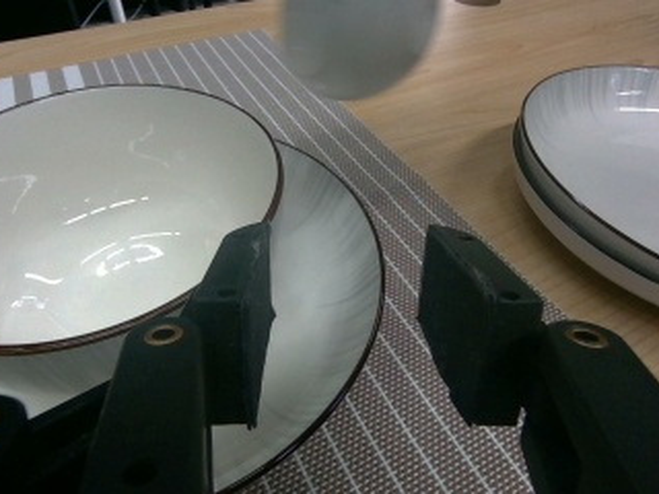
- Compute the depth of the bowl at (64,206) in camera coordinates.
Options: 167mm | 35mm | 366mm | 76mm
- 167mm
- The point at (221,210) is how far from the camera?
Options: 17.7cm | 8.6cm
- 17.7cm
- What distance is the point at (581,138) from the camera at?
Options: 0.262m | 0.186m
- 0.262m
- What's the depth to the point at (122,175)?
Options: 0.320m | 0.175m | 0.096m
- 0.175m
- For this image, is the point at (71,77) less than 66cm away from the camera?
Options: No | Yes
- Yes
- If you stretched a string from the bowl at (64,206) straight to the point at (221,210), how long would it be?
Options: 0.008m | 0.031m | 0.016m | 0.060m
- 0.060m
